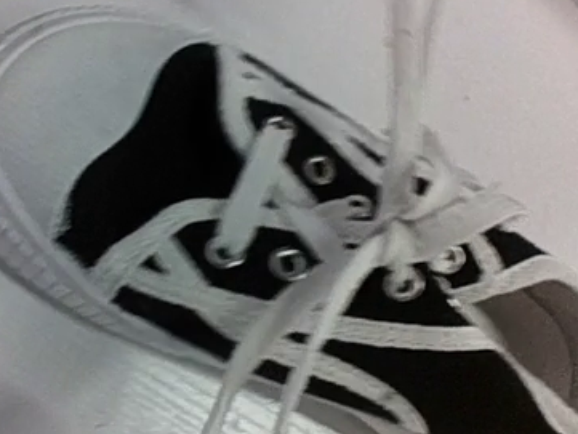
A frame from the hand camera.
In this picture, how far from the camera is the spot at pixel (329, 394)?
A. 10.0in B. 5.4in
B
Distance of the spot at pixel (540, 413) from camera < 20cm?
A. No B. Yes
B
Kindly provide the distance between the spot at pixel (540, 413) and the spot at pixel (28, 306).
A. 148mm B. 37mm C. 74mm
A
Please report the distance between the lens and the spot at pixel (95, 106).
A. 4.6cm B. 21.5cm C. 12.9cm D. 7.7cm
C
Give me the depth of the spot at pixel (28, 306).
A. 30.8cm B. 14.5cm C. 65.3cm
B
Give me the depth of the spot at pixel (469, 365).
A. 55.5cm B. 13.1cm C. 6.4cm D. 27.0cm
B
